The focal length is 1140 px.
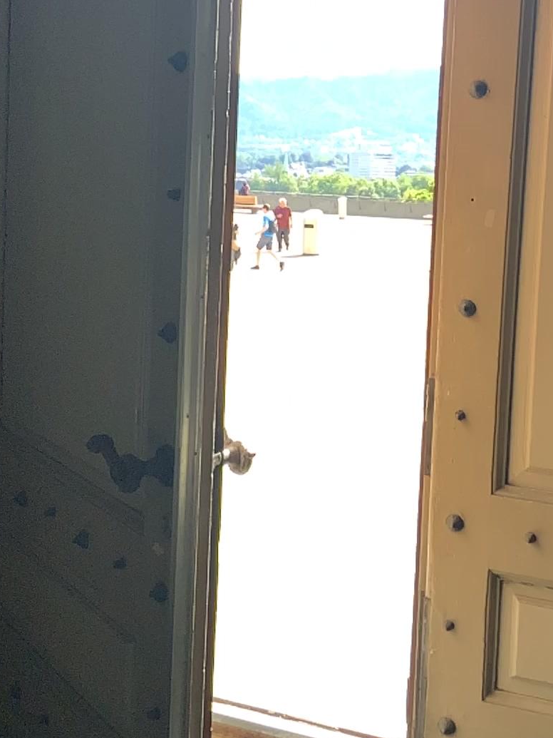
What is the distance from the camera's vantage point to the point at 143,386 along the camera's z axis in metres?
2.35

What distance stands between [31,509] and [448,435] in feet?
3.46

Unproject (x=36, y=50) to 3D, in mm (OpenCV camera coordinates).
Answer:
(-590, -782, 2751)

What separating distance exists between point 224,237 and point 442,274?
0.72 m

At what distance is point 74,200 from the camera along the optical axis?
2623 mm

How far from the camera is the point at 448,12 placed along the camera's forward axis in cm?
261

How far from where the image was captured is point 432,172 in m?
2.68

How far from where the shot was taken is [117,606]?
2504 mm

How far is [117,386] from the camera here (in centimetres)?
248

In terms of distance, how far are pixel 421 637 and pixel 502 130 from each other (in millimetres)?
1247

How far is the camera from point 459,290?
270cm

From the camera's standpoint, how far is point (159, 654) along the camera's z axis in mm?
2360

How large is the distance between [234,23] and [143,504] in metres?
0.98

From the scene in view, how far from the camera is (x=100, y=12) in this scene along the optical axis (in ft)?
7.96

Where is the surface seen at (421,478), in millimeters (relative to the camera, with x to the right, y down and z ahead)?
(351, 260, 2796)

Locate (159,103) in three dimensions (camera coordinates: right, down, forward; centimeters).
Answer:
(-23, -52, 222)
